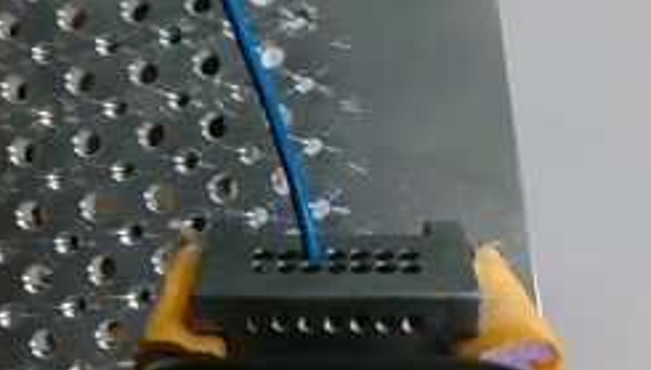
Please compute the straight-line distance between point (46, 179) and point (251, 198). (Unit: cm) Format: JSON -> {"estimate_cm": 6.5}
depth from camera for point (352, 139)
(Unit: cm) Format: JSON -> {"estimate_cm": 25.1}
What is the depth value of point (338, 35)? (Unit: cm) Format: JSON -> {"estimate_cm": 25.1}
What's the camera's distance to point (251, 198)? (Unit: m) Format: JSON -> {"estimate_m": 0.250}
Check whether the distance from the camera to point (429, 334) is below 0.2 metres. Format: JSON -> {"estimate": true}
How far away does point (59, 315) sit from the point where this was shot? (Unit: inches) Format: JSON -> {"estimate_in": 9.9}
